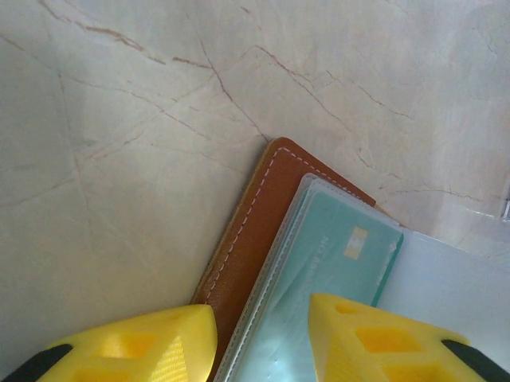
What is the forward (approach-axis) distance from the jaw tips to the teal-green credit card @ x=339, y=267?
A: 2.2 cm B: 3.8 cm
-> A
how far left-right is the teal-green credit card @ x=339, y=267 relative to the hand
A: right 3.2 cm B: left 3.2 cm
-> A
